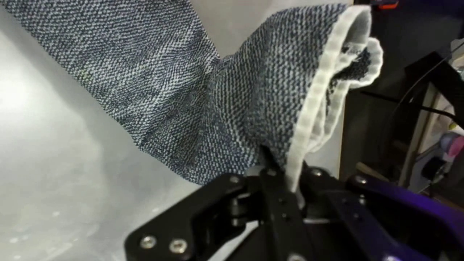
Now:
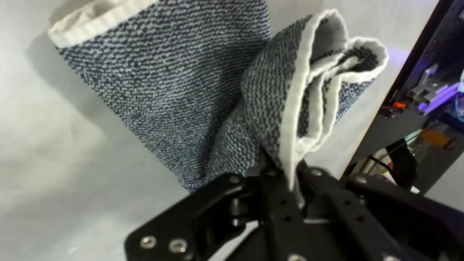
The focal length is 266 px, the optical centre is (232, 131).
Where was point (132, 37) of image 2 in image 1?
out of view
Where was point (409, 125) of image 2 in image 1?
[431, 31]
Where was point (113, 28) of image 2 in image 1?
out of view
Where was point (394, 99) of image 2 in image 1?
out of view
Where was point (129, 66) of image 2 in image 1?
out of view
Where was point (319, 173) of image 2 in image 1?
on the gripper
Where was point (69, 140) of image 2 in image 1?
out of view
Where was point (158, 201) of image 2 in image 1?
[81, 105]
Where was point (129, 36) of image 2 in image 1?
out of view
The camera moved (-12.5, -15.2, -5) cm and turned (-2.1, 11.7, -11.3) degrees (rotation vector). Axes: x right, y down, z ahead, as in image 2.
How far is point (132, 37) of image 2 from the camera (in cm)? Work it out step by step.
Same point in image 1: out of view, so can't triangulate
Depth by eye ≈ 13.6 cm
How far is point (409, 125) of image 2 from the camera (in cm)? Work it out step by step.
Same point in image 1: (431, 31)
Lens distortion: small
Corrected for the turn = (431, 31) rotated by (2.1, -11.7, 11.3) degrees = (373, 64)
Parallax in y = 64 - 125 = -61 px
Pixels from centre = 64 - 131 = -67 px
Depth = (focal length × move down - pixels from centre × move ahead) / parallax = (266 × (-15.2) - (-67) × (-5)) / (-61) = (-4043.2 - 335) / (-61) = -4378.2 / (-61) = 71.8 cm
